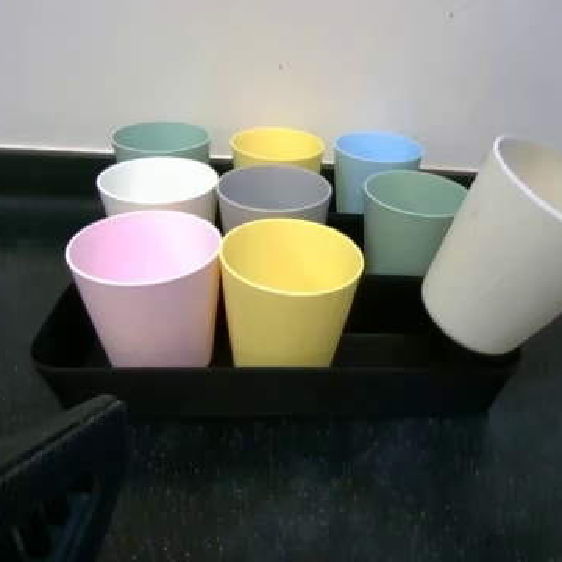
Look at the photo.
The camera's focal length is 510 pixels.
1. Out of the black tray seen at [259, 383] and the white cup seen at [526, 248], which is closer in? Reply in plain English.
Between the black tray seen at [259, 383] and the white cup seen at [526, 248], the lens is nearest to the white cup.
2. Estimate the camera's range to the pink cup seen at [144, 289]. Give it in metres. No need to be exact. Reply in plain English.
From the lens, the pink cup seen at [144, 289] is about 0.23 metres away.
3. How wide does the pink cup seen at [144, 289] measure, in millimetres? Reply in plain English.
The pink cup seen at [144, 289] has a width of 67 millimetres.
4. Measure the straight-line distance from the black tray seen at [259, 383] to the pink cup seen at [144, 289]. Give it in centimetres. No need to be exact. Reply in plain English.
A string stretched from the black tray seen at [259, 383] to the pink cup seen at [144, 289] would measure 8 centimetres.
